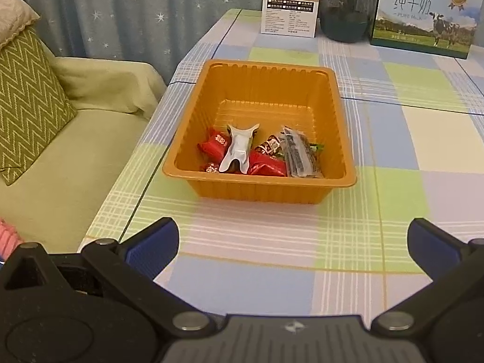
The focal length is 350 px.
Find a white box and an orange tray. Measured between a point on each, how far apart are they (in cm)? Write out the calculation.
White box: at (290, 1), depth ~ 79.0 cm
Orange tray: at (265, 73), depth ~ 57.6 cm
Gap in the image plane ~ 21.9 cm
Depth gap = 79.0 - 57.6 = 21.4 cm
Straight-line distance = sqrt(gap in the image plane**2 + depth gap**2) = sqrt(21.9**2 + 21.4**2) = 30.6 cm
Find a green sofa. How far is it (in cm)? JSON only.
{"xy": [45, 162], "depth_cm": 86.3}
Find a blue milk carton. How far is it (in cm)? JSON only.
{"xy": [427, 10], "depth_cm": 78.3}
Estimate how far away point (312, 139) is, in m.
0.540
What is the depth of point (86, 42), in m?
1.108
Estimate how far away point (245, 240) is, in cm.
38.6
